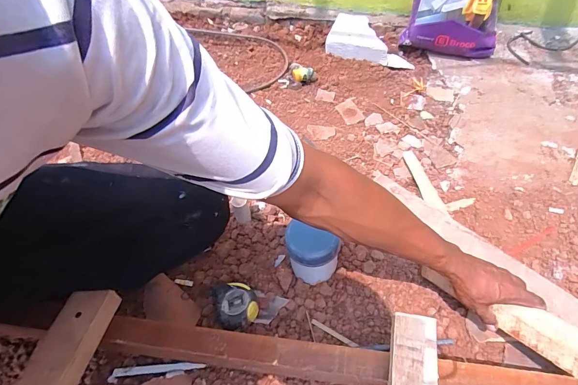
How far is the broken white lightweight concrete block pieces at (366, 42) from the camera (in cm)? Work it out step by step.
Edge pixels: (325, 48), (413, 65)
Actual size ~ 34.8 cm
Size in pixels = sqrt((413 - 325)**2 + (65 - 48)**2) = 90 px
Focal length ~ 330 px
Depth = focal length * actual size / size in pixels = 330 * 34.8 / 90 = 127.6 cm
